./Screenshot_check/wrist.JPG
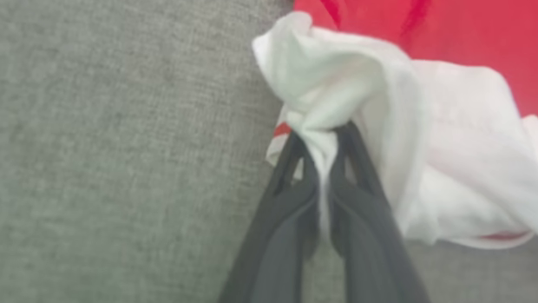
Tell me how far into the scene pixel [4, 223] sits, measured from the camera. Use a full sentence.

From where the picture was taken, pixel [4, 223] is about 11.8 cm away.

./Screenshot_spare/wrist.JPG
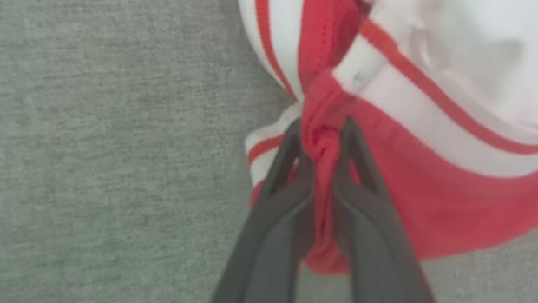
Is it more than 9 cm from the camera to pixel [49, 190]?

Yep

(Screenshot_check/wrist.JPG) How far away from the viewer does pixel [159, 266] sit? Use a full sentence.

Pixel [159, 266] sits 12.4 cm from the camera.

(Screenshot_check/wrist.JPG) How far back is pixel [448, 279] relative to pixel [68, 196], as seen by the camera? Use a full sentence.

Seen from the camera, pixel [448, 279] lies further off than pixel [68, 196] by about 2.1 cm.

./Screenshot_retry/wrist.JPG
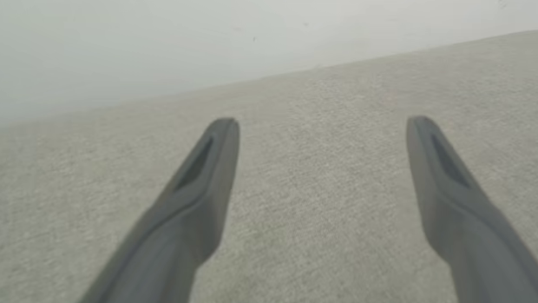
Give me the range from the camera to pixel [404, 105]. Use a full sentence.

The image puts pixel [404, 105] at a depth of 30.0 cm.

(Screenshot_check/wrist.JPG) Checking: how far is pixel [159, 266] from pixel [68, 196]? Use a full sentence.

The 3D distance between pixel [159, 266] and pixel [68, 196] comes to 3.0 cm.

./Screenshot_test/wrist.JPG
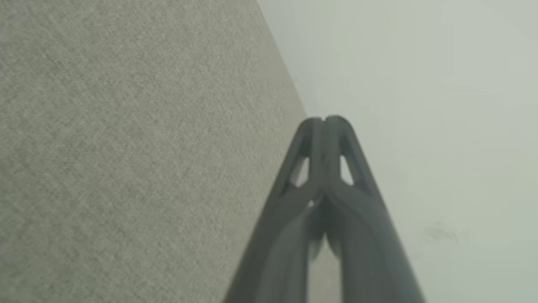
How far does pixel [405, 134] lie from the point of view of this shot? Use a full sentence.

Pixel [405, 134] sits 72.9 cm from the camera.

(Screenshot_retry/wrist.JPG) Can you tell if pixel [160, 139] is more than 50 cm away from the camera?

Nope

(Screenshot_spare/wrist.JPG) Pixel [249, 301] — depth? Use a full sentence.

The depth of pixel [249, 301] is 6.6 cm.

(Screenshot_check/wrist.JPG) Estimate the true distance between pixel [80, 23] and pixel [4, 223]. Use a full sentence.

Going straight from pixel [80, 23] to pixel [4, 223] covers 5.8 cm.

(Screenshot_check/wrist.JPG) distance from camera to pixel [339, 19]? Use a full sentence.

Pixel [339, 19] lies at roughly 13.8 cm from the camera.

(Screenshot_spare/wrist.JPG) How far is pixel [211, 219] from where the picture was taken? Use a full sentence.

Seen from the camera, pixel [211, 219] lies at a depth of 13.7 cm.

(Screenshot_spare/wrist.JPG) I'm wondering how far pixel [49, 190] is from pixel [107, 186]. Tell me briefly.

Straight-line distance, pixel [107, 186] to pixel [49, 190]: 1.5 cm.

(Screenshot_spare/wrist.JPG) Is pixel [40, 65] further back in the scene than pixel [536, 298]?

Nope

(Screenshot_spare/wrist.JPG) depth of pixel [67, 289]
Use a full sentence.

Pixel [67, 289] has a depth from the camera of 13.3 cm.

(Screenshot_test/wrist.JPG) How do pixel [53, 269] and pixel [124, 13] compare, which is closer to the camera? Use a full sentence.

Of pixel [124, 13] and pixel [53, 269], the one nearer the lens is pixel [53, 269].

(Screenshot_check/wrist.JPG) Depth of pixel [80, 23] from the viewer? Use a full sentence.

Judging by eye, pixel [80, 23] is 13.3 cm from the camera.

